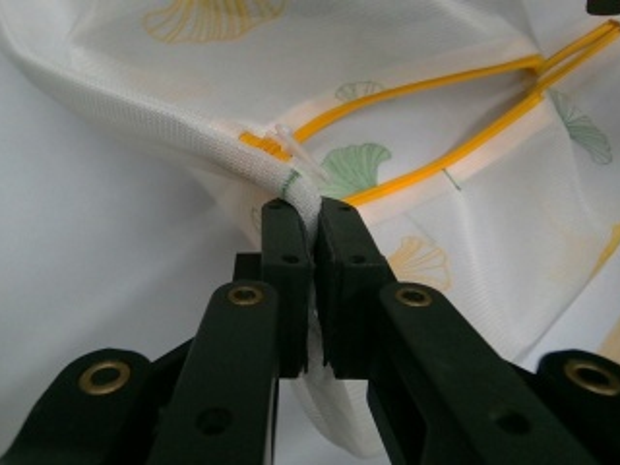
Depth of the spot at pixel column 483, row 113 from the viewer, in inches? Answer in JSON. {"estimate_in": 9.2}
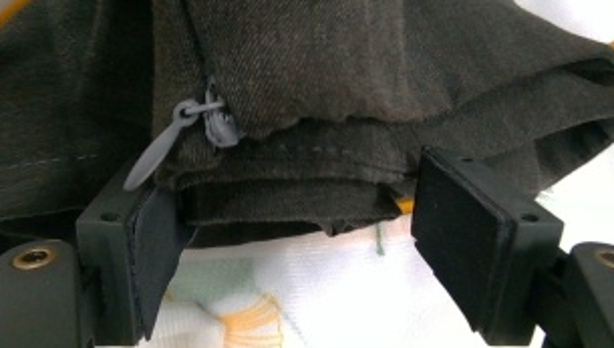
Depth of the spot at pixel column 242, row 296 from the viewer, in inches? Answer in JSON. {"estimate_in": 5.5}
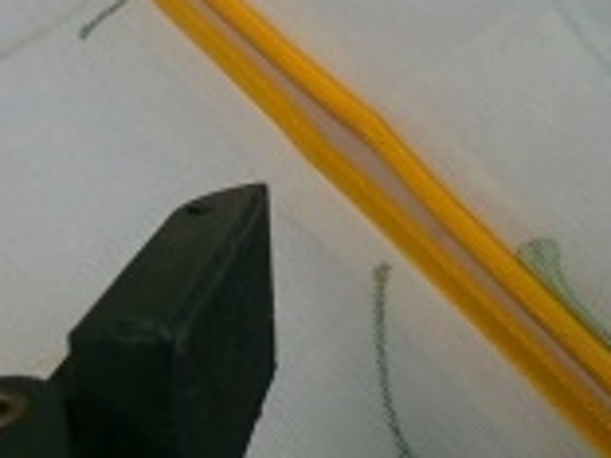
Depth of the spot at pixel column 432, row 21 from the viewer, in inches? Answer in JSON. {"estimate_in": 6.7}
